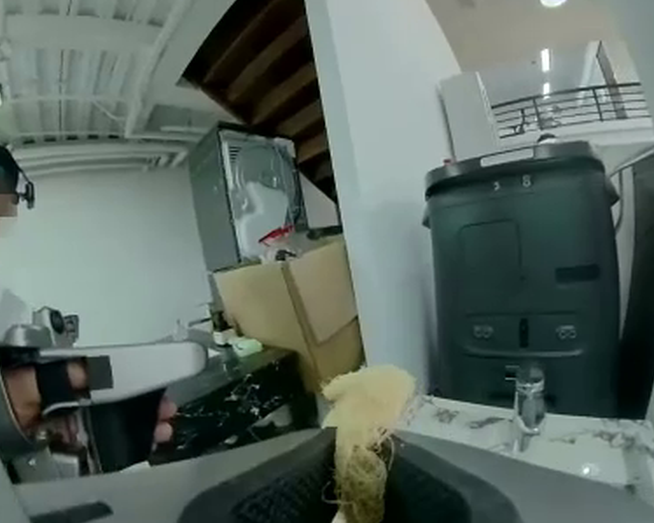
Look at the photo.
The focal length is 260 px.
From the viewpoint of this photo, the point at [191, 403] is 552 mm away.
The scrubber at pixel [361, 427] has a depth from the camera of 88 mm.
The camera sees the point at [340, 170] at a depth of 848 mm.
